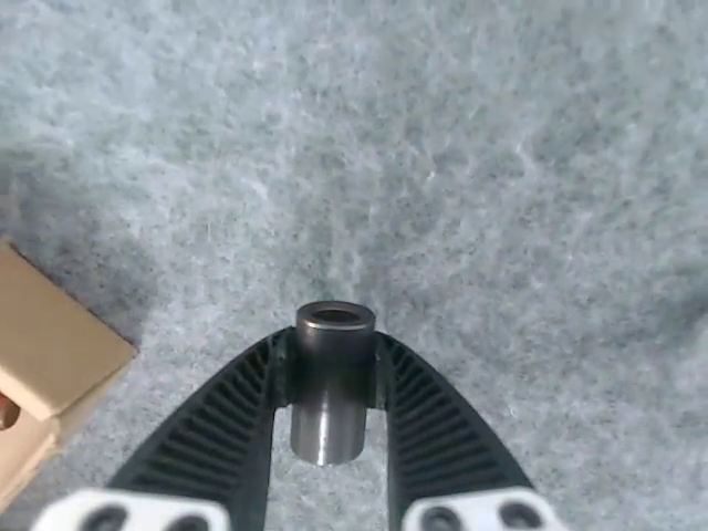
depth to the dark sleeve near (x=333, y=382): 11.5 cm.
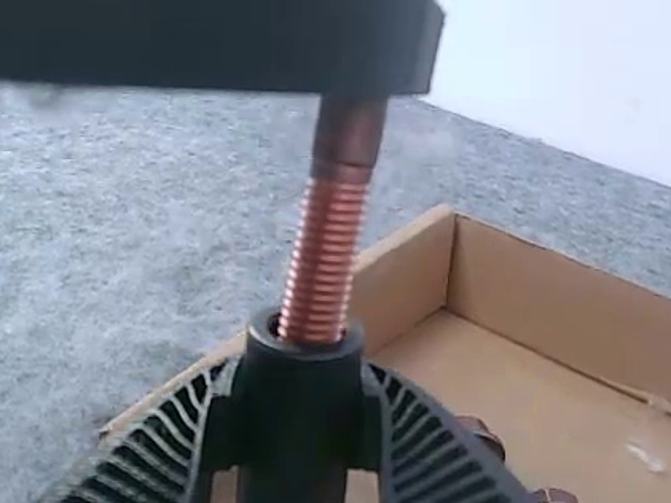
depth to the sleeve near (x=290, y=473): 11.3 cm.
